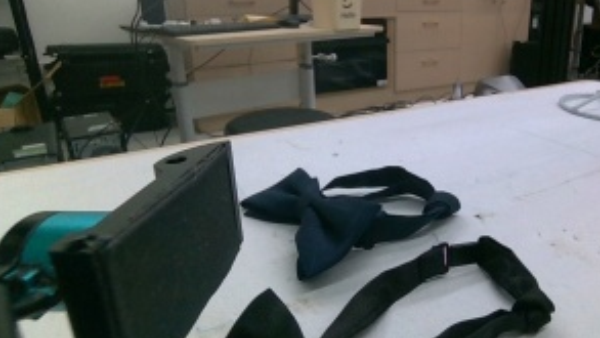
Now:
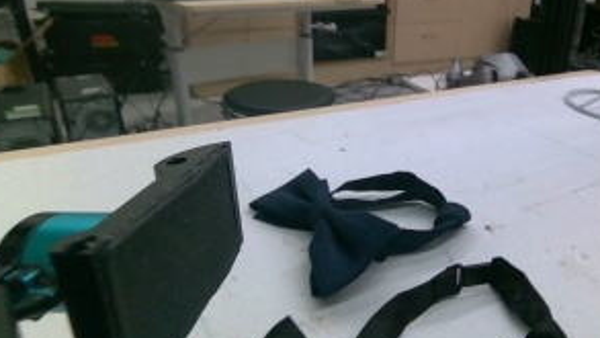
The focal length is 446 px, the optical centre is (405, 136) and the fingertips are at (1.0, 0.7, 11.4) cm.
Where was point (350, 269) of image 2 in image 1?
[335, 251]
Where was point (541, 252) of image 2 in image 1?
[532, 236]
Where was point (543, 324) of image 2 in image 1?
[530, 294]
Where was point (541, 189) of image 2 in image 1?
[533, 181]
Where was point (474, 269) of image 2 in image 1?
[460, 248]
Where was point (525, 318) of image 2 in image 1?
[512, 291]
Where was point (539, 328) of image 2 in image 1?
[525, 297]
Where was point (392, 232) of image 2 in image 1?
[376, 213]
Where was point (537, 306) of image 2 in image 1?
[524, 278]
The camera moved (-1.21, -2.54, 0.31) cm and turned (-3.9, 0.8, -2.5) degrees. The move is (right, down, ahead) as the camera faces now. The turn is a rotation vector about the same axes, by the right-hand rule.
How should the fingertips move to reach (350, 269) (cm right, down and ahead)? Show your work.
Same point in image 1: (335, 251)
Lens distortion: small
With the camera's turn undone = (335, 251) rotated by (3.9, -0.8, 2.5) degrees = (325, 216)
Shift in y = 216 - 269 = -53 px
Pixels from centre = 216 - 136 = 80 px
Depth = (focal length * move down - pixels from centre * move ahead) / shift = (446 * (-2.54) - 80 * 0.31) / (-53) = (-1132.84 - 24.8) / (-53) = -1157.64 / (-53) = 21.8 cm
Right of the camera = (x - centre x) * depth / focal length = (350 - 405) * 21.8 / 446 = -2.7 cm
Down from the camera = (y - centre y) * depth / focal length = (269 - 136) * 21.8 / 446 = 6.5 cm
From the fingertips = (right, down, depth) - fingertips = (-2.7, 6.5, 21.8) - (1.0, 0.7, 11.4) = (-3.7, 5.8, 10.4) cm
Between the fingers? no
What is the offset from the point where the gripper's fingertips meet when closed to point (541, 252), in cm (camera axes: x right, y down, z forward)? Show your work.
Same point in image 1: (532, 236)
Lens distortion: small
With the camera's turn undone = (532, 236) rotated by (3.9, -0.8, 2.5) degrees = (520, 209)
Shift in y = 209 - 252 = -43 px
Pixels from centre = 209 - 136 = 73 px
Depth = (focal length * move down - pixels from centre * move ahead) / shift = (446 * (-2.54) - 73 * 0.31) / (-43) = (-1132.84 - 22.63) / (-43) = -1155.47 / (-43) = 26.9 cm
Right of the camera = (x - centre x) * depth / focal length = (541 - 405) * 26.9 / 446 = 8.2 cm
Down from the camera = (y - centre y) * depth / focal length = (252 - 136) * 26.9 / 446 = 7.0 cm
From the fingertips = (right, down, depth) - fingertips = (8.2, 7.0, 26.9) - (1.0, 0.7, 11.4) = (7.2, 6.3, 15.5) cm
Between the fingers? no
